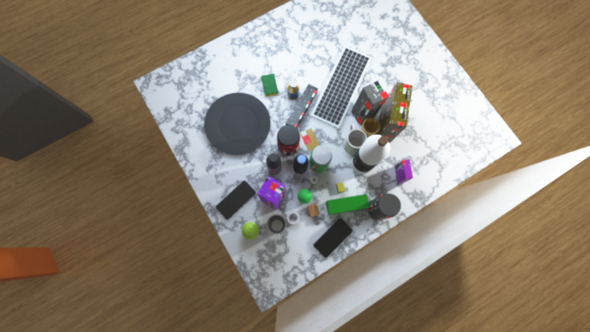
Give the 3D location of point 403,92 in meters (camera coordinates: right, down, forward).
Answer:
(0.391, -0.265, 1.222)

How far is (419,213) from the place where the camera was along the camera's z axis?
6.610ft

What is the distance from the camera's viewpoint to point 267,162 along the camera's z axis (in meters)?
1.221

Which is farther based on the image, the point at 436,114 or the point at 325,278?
the point at 325,278

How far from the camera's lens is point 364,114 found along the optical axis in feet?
4.246

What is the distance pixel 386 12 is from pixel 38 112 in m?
1.827

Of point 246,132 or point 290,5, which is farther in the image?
point 290,5

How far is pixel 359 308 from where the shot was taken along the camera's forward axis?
1.006 metres

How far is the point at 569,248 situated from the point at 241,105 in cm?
209.8

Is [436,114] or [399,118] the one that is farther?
[436,114]

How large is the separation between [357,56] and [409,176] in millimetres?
566

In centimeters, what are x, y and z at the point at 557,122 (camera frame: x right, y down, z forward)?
(170.8, -28.5, 220.4)

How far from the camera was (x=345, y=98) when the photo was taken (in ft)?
4.616

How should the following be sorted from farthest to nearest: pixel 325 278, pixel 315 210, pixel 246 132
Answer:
pixel 325 278 → pixel 246 132 → pixel 315 210

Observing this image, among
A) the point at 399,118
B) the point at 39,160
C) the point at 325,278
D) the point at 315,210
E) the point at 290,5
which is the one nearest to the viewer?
the point at 399,118

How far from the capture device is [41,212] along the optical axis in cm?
197.5

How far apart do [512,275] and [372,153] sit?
1.495m

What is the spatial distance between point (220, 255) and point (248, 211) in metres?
0.771

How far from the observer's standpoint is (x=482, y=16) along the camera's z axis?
2370mm

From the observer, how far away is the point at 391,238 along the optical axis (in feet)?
5.880

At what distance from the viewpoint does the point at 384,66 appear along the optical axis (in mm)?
1465

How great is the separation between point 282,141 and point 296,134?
0.060m

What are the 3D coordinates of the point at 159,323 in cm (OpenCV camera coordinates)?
(-74.6, 86.2, 185.9)
